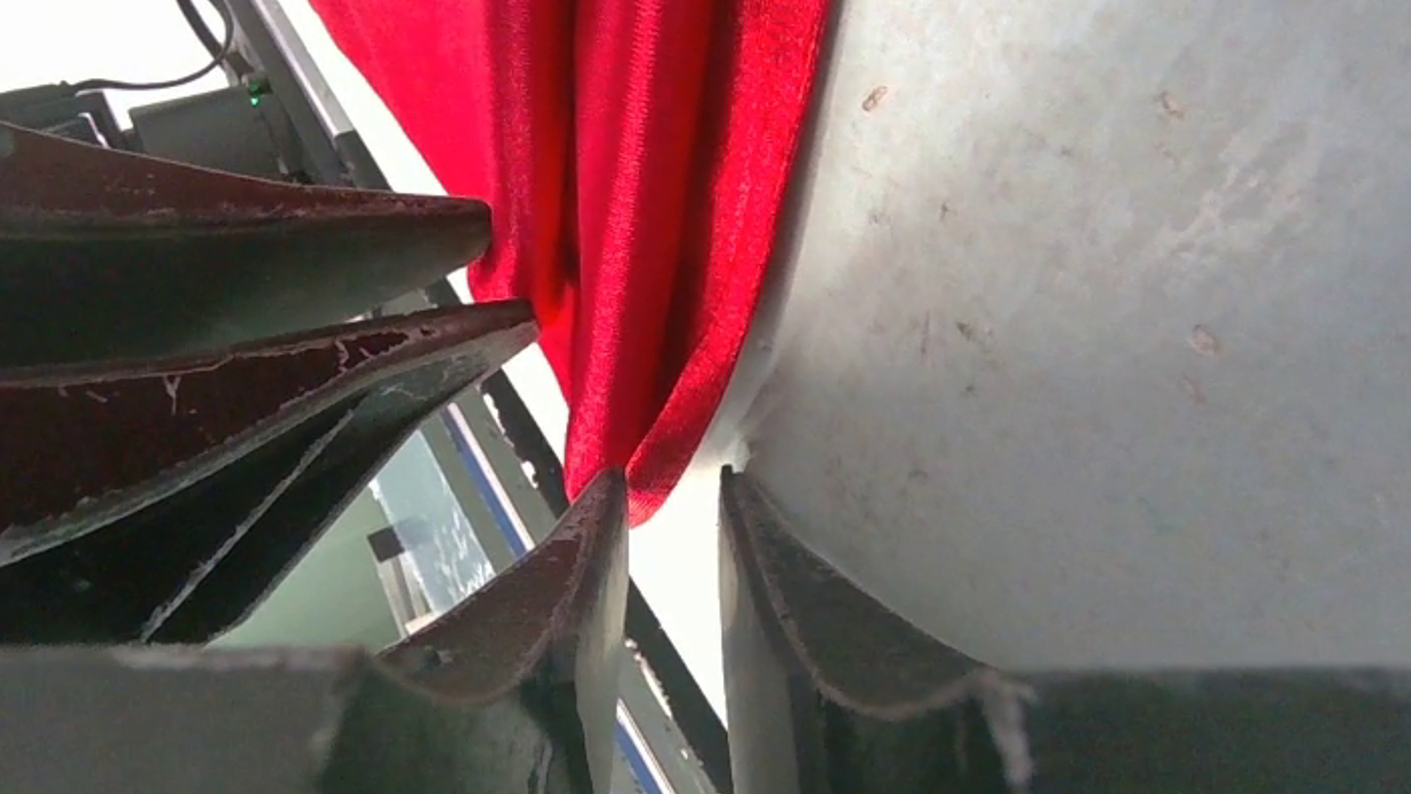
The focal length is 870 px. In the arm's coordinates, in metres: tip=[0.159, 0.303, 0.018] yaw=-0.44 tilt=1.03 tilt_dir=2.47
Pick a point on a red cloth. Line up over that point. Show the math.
Red cloth: pixel (577, 37)
Spot straight below the gripper: (673, 484)
Offset right in the image ≈ -0.030 m
Offset up in the image ≈ 0.066 m
Image right, in the arm's axes = (cos(yaw), sin(yaw)) = (cos(-0.44), sin(-0.44)) = (0.905, -0.426)
Image up, in the arm's axes = (-sin(yaw), cos(yaw)) = (0.426, 0.905)
Move = offset right · image right + offset up · image up = -0.030 · (0.905, -0.426) + 0.066 · (0.426, 0.905) = (0.001, 0.073) m
Target = tip + move = (0.159, 0.303) + (0.001, 0.073) = (0.160, 0.376) m
Distance to move = √(0.001² + 0.073²) = 0.073 m
Lined up to begin with (within 0.02 m)? 0.073 ≥ 0.02, so no
